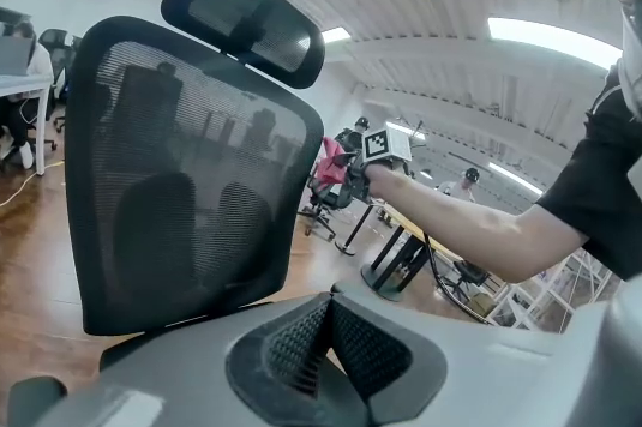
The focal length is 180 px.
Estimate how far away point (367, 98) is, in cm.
416.5
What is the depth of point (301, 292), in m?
1.24
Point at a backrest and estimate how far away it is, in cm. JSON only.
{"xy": [190, 155], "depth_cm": 24.1}
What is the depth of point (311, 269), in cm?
152.5
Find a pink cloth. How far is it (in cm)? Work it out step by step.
Location: (329, 174)
Endpoints: (328, 184), (337, 143)
Size in the image = √((337 - 328)² + (184 - 143)²) = 42 px
True size ≈ 11.4 cm
Distance = focal length · true size / size in the image = 180 · 11.4 / 42 = 48.9 cm
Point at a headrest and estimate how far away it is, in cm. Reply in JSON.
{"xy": [281, 48], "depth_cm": 29.7}
